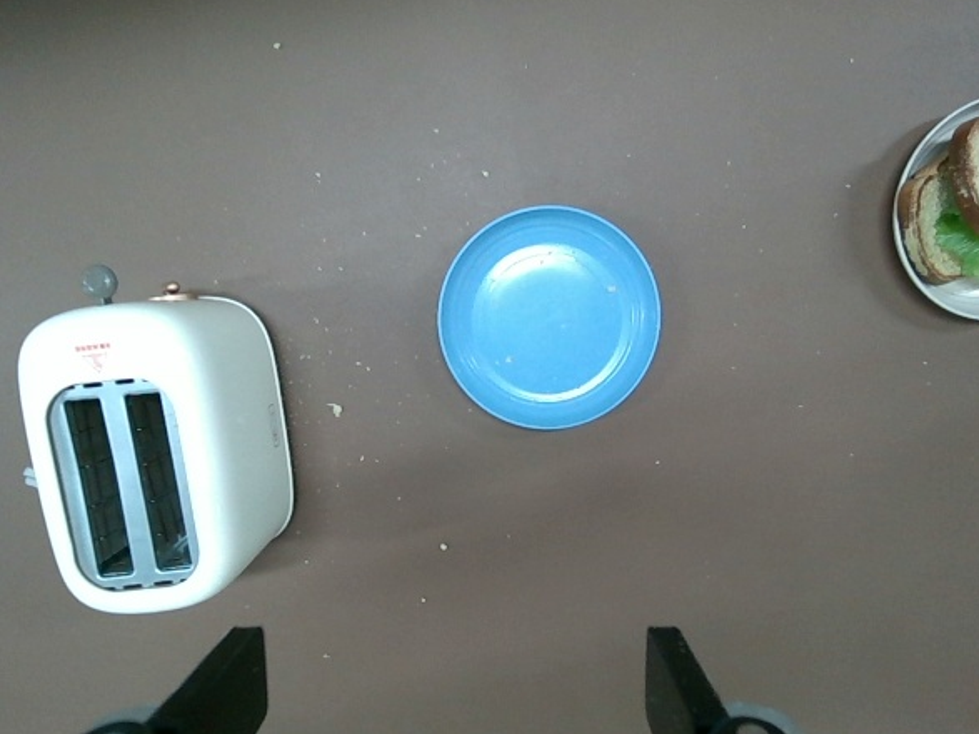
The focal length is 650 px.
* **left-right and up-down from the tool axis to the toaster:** left 0.240 metres, up 0.035 metres
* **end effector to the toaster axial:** 0.299 metres
